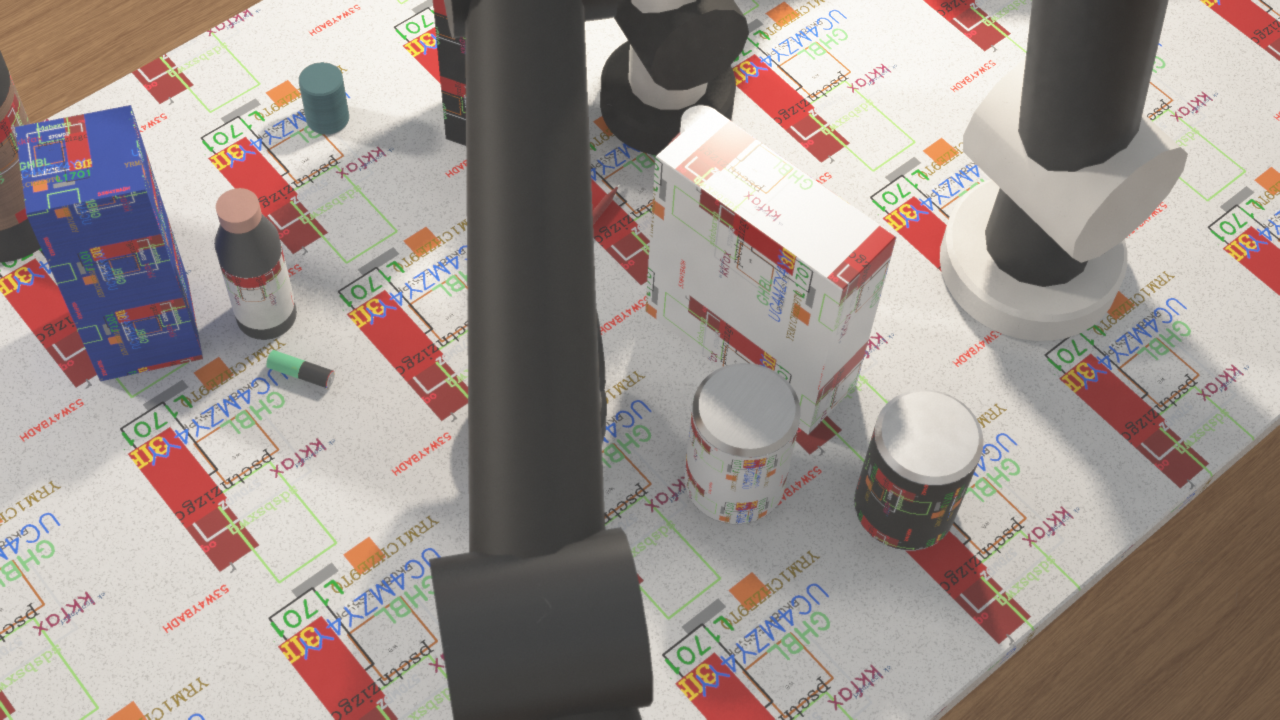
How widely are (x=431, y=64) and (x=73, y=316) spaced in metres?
0.40

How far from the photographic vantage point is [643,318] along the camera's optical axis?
4.474ft

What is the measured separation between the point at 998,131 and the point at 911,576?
0.32m

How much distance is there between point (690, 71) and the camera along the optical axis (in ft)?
4.50

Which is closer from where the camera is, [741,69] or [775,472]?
[775,472]

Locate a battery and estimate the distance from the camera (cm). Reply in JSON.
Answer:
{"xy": [300, 369], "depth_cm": 131.3}

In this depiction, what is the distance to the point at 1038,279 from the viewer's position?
1343 millimetres

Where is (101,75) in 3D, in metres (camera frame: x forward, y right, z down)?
(2.371, -0.725, -0.383)

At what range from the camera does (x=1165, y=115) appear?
4.885ft

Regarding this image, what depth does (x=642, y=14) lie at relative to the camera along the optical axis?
134.1 centimetres

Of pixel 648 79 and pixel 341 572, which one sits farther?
pixel 648 79

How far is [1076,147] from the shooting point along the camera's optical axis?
1192 millimetres

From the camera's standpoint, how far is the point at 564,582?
2.376 feet

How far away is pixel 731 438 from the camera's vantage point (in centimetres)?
118.4

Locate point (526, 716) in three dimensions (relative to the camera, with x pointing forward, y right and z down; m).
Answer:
(0.728, -0.047, 0.147)

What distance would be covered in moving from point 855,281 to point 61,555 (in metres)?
0.59

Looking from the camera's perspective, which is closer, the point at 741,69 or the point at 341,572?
the point at 341,572

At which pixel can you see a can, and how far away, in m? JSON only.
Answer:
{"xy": [740, 442], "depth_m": 1.183}

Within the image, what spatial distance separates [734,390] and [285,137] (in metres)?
0.47
